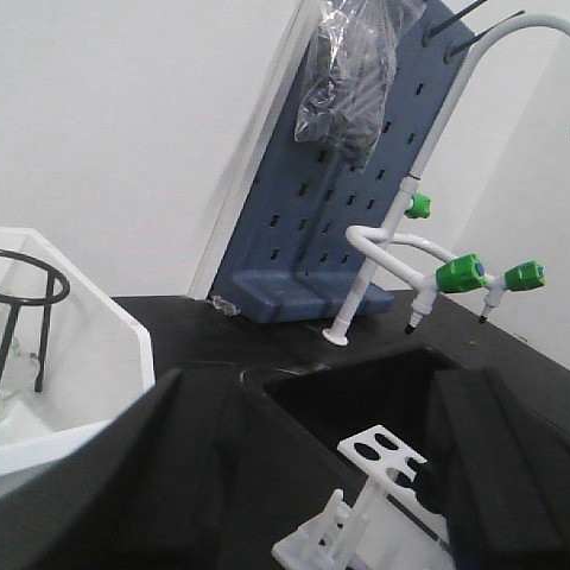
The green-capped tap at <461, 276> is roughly 5.4 centimetres across.
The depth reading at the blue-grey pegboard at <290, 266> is 95.5 centimetres.
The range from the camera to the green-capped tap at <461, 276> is 67.1 centimetres.
